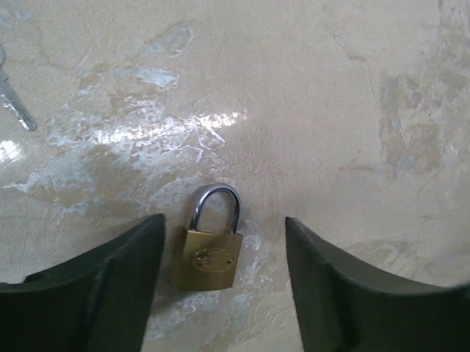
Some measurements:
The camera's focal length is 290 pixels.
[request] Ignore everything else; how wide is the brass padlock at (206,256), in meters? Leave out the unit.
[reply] 0.032
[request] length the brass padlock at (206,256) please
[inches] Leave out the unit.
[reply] 2.3
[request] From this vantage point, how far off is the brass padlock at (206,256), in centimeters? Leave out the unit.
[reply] 14.6
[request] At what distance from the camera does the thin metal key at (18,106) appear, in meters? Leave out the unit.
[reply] 0.126
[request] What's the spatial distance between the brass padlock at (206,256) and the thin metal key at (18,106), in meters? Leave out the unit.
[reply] 0.110
